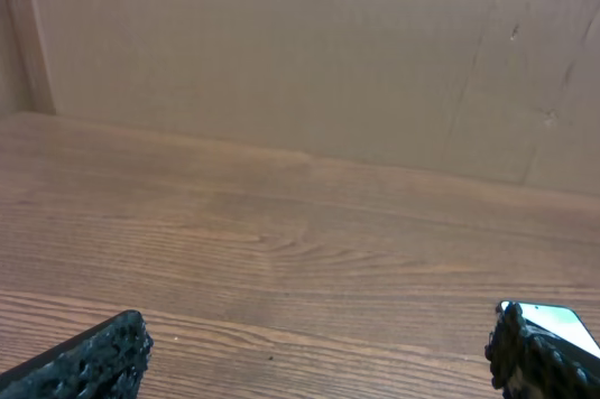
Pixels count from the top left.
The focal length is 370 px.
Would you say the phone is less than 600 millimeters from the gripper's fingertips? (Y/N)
Y
